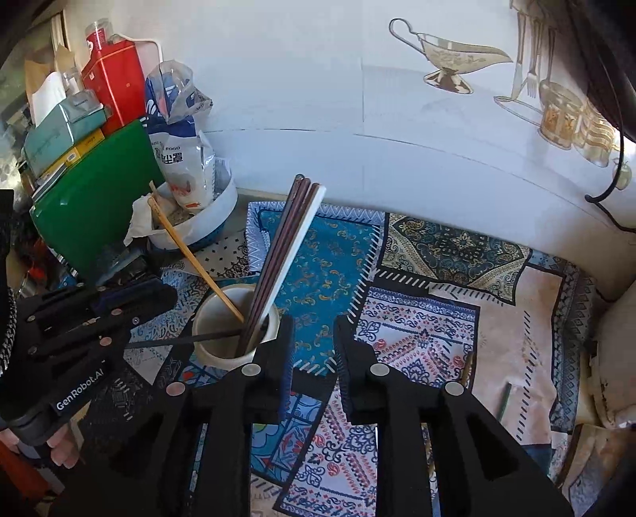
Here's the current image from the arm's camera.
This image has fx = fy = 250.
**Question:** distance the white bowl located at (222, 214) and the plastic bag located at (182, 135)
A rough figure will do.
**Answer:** 146 millimetres.

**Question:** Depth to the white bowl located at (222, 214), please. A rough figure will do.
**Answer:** 365 millimetres.

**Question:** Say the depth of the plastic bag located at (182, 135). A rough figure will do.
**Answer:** 249 millimetres.

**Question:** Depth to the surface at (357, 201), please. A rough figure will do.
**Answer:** 365 millimetres.

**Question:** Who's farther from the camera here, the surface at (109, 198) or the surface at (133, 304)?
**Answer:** The surface at (109, 198).

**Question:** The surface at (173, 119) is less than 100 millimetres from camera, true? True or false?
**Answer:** False.

